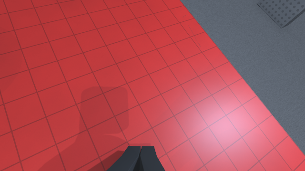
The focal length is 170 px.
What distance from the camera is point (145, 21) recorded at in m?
0.21

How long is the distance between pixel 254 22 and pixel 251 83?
0.53 m

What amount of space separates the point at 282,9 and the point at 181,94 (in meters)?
1.47

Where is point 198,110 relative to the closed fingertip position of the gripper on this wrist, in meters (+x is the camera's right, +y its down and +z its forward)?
(0.053, -0.030, 0.034)

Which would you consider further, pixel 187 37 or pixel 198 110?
pixel 187 37

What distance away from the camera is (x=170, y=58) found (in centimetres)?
18.9

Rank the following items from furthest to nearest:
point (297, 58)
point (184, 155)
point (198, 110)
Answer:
point (297, 58) > point (198, 110) > point (184, 155)

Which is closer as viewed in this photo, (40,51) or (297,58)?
(40,51)

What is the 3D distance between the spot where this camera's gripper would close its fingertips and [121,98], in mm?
53

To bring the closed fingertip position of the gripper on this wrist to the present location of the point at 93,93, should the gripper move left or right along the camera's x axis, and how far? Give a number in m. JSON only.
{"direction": "left", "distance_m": 0.044}

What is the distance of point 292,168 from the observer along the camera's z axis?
0.16 m

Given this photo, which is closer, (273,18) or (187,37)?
(187,37)

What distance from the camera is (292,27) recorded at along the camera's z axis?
4.308 feet

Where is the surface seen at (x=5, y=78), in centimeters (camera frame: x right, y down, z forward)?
(-12.3, -0.6, 14.6)

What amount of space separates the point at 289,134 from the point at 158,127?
104.5 centimetres

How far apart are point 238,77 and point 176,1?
0.13m

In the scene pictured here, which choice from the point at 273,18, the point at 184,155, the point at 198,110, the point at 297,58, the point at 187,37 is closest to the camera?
the point at 184,155

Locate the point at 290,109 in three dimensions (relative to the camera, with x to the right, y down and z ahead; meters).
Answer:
(0.765, 0.136, 0.969)

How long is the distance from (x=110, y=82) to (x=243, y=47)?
115.8 centimetres

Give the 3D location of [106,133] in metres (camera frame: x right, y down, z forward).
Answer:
(-0.037, 0.040, 0.143)

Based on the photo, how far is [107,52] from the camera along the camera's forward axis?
177mm

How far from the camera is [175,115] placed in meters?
0.16

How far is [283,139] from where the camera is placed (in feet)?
0.57

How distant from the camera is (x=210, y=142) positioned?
0.16 metres

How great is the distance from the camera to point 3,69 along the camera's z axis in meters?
0.15

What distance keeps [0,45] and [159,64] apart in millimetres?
148
